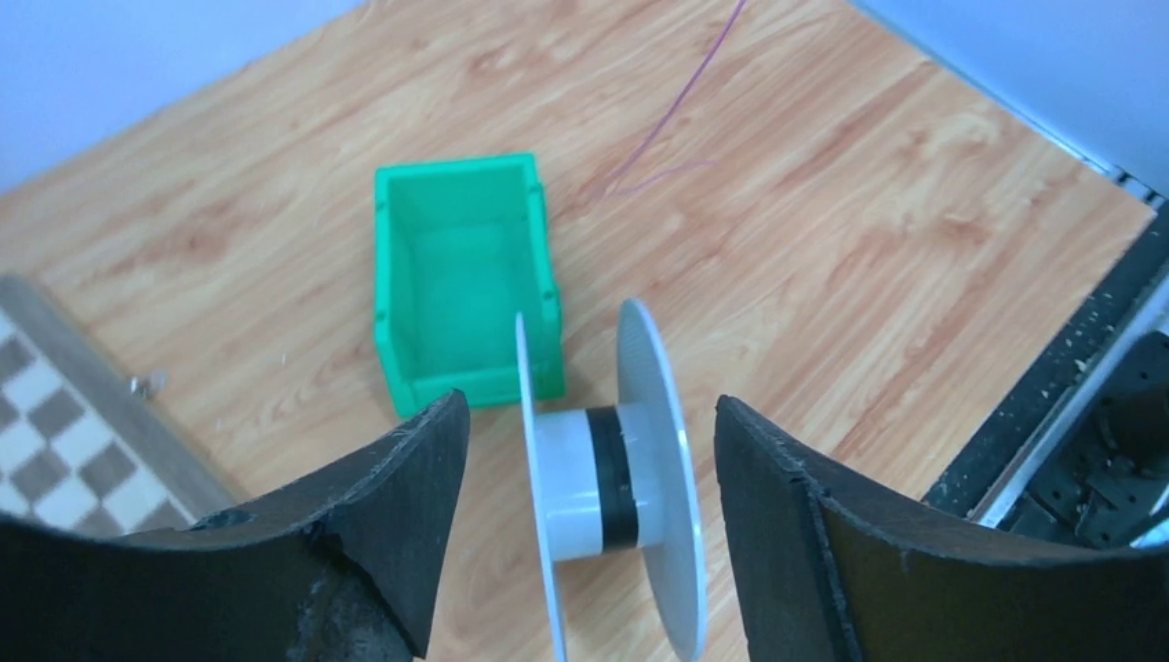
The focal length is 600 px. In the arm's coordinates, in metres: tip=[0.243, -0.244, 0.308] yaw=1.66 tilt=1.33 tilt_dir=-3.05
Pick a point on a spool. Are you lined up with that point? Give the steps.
Spool: pixel (615, 493)
Where the gripper would land if lowered vertically: (585, 512)
Offset right in the image ≈ 0.015 m
Offset up in the image ≈ 0.010 m
Image right, in the arm's axes = (cos(yaw), sin(yaw)) = (cos(1.66), sin(1.66)) = (-0.089, 0.996)
Image up, in the arm's axes = (-sin(yaw), cos(yaw)) = (-0.996, -0.089)
Move = offset right × image right + offset up × image up = 0.015 × (-0.089, 0.996) + 0.010 × (-0.996, -0.089) = (-0.011, 0.014) m
Goal = tip + move = (0.243, -0.244) + (-0.011, 0.014) = (0.232, -0.230) m
Length of the move = √((-0.011)² + 0.014²) = 0.018 m
Lined up (within 0.02 m)? 0.018 < 0.02, so yes
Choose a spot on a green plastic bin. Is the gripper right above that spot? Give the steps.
Green plastic bin: pixel (461, 217)
Where the gripper would land if lowered vertically: (585, 512)
Offset right in the image ≈ -0.108 m
Offset up in the image ≈ 0.256 m
Image right, in the arm's axes = (cos(yaw), sin(yaw)) = (cos(1.66), sin(1.66)) = (-0.089, 0.996)
Image up, in the arm's axes = (-sin(yaw), cos(yaw)) = (-0.996, -0.089)
Move = offset right × image right + offset up × image up = -0.108 × (-0.089, 0.996) + 0.256 × (-0.996, -0.089) = (-0.245, -0.130) m
Goal = tip + move = (0.243, -0.244) + (-0.245, -0.130) = (-0.002, -0.374) m
Length of the move = √((-0.245)² + (-0.130)²) = 0.277 m
Lined up (within 0.02 m)? 0.277 ≥ 0.02, so no
